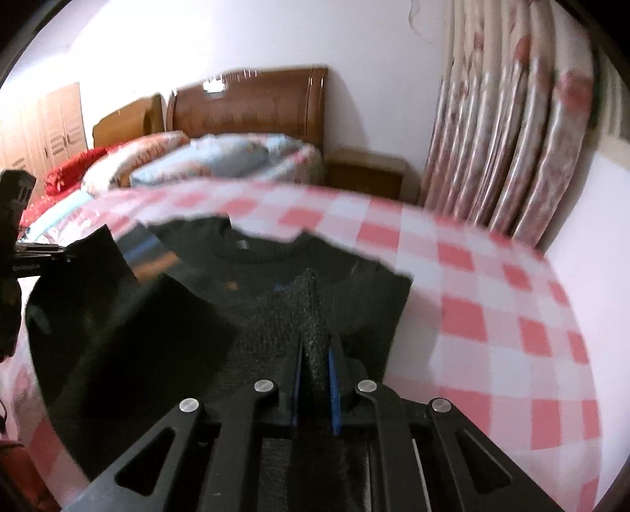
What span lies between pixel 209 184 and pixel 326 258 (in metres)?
0.349

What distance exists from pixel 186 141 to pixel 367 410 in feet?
5.573

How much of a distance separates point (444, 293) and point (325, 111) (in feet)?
5.487

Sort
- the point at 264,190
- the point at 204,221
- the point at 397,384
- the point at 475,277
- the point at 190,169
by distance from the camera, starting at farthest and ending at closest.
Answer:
the point at 190,169, the point at 264,190, the point at 204,221, the point at 475,277, the point at 397,384

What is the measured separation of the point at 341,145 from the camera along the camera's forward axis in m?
1.575

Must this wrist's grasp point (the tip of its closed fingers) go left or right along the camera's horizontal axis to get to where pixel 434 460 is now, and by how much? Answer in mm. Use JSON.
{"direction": "right", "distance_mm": 34}

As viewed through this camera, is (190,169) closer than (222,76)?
Yes

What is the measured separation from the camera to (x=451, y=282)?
0.848 feet

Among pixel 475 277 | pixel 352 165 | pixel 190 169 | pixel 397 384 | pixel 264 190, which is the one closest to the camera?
pixel 397 384

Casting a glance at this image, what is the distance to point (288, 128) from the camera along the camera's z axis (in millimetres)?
1485

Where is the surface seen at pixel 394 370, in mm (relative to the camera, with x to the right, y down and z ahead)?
(67, 79, 181)

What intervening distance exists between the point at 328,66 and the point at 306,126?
491 mm

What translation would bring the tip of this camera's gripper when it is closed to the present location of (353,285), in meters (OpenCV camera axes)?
(0.033, -0.027, 0.077)

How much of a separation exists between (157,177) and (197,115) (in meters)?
1.256

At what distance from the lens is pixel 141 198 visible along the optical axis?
17.09 inches

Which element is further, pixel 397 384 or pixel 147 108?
pixel 147 108

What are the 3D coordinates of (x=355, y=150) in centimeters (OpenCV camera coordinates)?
(29.2, -87.3, 152.5)

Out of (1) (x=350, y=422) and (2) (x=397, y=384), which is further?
(2) (x=397, y=384)

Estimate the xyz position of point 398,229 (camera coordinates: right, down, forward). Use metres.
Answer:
(0.124, -0.067, 0.336)

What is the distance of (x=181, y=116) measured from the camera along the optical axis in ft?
5.246

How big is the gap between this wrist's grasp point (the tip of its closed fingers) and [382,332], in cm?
6.6

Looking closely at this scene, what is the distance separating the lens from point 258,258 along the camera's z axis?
0.875 feet

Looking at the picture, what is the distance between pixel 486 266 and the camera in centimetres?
28.4

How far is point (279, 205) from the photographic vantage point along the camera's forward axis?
378mm

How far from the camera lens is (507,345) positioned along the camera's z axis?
0.623 feet

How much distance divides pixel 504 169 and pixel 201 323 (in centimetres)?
54.4

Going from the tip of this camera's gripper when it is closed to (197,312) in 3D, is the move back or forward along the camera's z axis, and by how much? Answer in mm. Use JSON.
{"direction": "forward", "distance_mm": 38}
